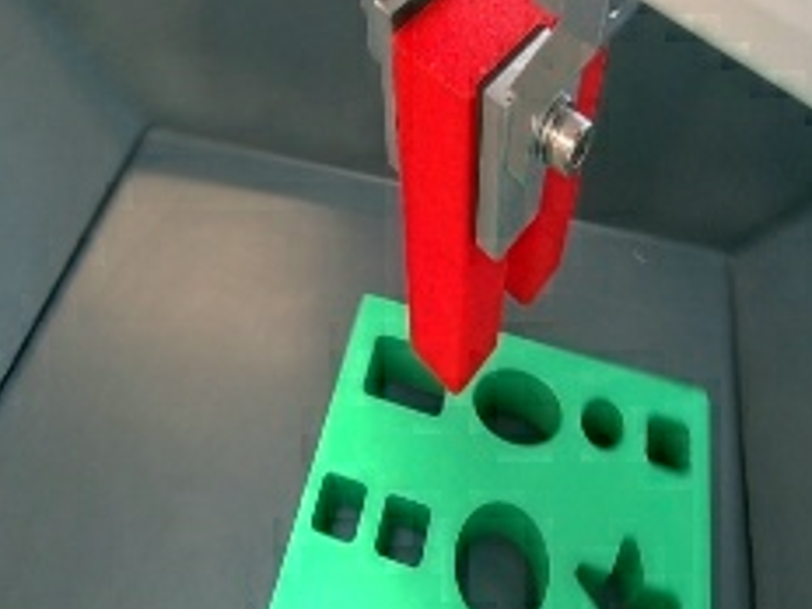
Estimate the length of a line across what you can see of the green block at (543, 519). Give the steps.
True size ≈ 23.4 cm
Opposite edges: (299, 519), (708, 519)
Apparent size = 708 − 299 = 409 px
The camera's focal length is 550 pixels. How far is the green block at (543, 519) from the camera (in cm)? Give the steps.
Depth = focal length × true size ÷ apparent size = 550 × 23.4 ÷ 409 = 31.5 cm
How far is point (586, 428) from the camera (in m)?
0.360
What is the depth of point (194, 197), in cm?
48.1
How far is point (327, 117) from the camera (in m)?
0.469
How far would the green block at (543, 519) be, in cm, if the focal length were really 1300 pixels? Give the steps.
Depth = focal length × true size ÷ apparent size = 1300 × 23.4 ÷ 409 = 74.4 cm
